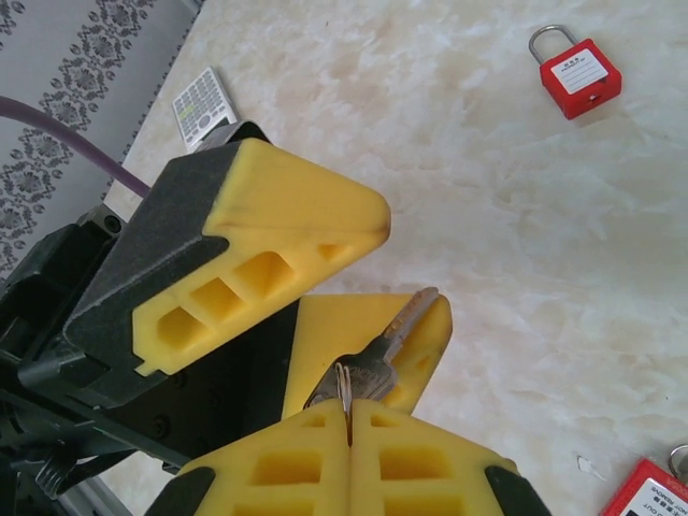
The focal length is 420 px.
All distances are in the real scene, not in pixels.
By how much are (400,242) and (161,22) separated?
64.9 centimetres

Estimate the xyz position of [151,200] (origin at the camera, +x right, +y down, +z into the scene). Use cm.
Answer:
(-4.8, -1.6, 10.5)

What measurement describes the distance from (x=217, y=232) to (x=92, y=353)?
0.126ft

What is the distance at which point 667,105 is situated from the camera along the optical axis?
0.287 meters

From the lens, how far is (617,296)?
264mm

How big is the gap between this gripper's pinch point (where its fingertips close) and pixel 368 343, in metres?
0.034

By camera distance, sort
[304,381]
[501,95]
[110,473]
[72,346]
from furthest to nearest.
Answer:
1. [110,473]
2. [501,95]
3. [304,381]
4. [72,346]

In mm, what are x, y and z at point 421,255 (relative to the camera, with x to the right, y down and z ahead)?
(62, -6, 340)

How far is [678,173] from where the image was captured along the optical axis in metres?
0.270

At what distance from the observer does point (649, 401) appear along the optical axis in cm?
23.9

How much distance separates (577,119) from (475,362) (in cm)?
19.7

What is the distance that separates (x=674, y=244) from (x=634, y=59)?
14.7cm

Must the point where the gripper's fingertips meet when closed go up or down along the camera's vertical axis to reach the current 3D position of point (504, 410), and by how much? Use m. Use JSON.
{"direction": "down", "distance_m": 0.061}

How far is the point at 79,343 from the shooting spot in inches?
3.38

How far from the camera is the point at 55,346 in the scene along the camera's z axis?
0.093 metres

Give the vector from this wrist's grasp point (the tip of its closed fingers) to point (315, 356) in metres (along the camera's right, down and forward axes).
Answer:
(-0.010, -0.005, 0.044)

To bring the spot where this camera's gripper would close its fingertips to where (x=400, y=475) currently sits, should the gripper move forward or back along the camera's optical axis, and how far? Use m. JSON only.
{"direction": "back", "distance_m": 0.021}

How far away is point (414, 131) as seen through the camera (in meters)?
0.385

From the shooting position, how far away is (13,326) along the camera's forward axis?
3.94 inches

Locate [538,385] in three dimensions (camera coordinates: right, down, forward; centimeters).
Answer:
(12.4, 7.9, 26.9)

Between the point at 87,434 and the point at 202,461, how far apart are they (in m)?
0.082

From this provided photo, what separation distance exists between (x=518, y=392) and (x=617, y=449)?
0.194 ft

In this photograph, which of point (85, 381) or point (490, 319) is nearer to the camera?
point (85, 381)

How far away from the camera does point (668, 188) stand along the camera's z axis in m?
0.270

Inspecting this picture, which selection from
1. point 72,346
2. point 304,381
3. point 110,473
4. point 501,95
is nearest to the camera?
point 72,346

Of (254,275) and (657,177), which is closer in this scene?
(254,275)

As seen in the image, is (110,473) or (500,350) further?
(110,473)
